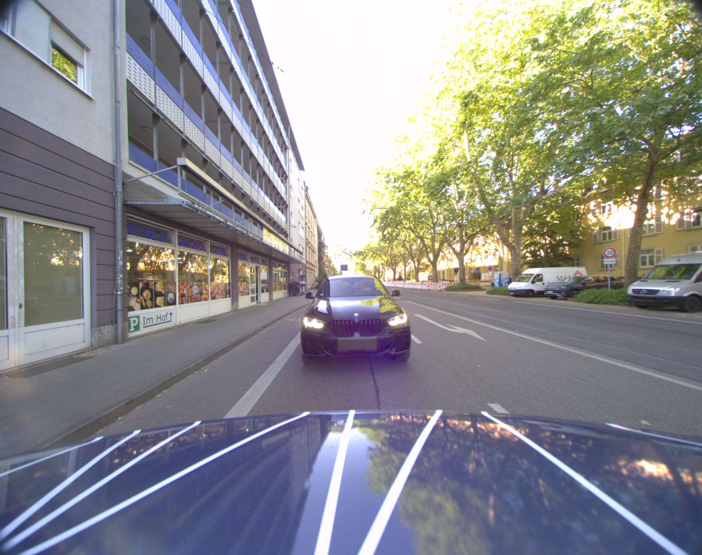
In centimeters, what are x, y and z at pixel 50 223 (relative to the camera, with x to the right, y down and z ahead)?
(-514, -92, 446)

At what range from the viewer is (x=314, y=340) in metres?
4.14

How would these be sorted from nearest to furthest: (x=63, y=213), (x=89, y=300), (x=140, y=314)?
(x=63, y=213) → (x=89, y=300) → (x=140, y=314)

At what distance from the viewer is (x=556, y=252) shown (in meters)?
29.3

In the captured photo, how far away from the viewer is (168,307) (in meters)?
7.56

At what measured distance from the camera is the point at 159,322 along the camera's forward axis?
7.16 metres

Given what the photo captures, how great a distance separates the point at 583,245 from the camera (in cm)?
2952

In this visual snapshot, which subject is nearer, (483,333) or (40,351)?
(40,351)

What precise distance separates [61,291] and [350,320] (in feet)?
17.7

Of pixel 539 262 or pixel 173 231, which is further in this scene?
pixel 539 262

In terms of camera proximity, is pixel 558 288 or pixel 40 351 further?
pixel 558 288

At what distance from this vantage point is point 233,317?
10.9m

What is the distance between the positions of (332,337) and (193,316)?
6864 mm

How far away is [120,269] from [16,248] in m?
1.77

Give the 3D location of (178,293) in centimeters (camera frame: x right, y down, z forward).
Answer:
(-535, 51, 803)

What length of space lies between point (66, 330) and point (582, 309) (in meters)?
19.2

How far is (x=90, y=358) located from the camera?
507cm

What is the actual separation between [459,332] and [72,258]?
30.4 feet

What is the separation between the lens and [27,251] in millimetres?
4278

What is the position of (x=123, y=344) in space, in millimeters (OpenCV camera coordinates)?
(-5200, 1539, 5904)

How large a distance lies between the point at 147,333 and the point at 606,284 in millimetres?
24731

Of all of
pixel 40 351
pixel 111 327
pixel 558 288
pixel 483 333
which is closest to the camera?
pixel 40 351

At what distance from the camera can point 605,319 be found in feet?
31.2
